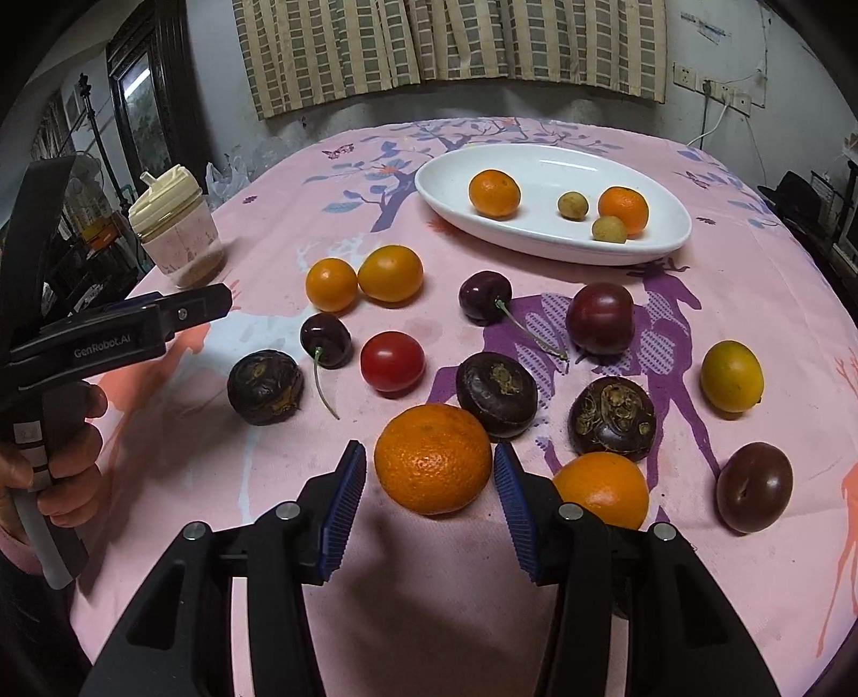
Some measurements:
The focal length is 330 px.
The red tomato measures 3 cm across.
Ranking the red tomato and the mandarin by depth, the farther comes out as the red tomato.
The white oval dish appears at a camera distance of 32 cm.
